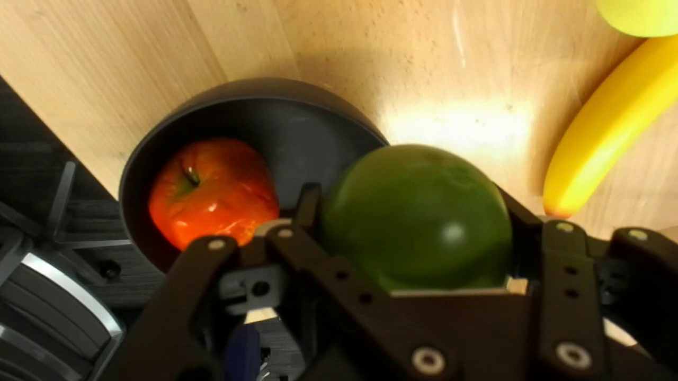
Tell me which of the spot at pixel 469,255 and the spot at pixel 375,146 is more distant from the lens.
The spot at pixel 375,146.
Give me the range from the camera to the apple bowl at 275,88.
About 19.0 cm.
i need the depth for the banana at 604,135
About 25.1 cm.
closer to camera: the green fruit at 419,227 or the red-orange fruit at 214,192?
The green fruit.
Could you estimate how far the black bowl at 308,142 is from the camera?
About 26.9 cm.
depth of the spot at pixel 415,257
About 11.9 cm.
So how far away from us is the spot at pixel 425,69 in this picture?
About 24.5 cm.
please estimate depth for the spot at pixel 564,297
About 8.2 cm.
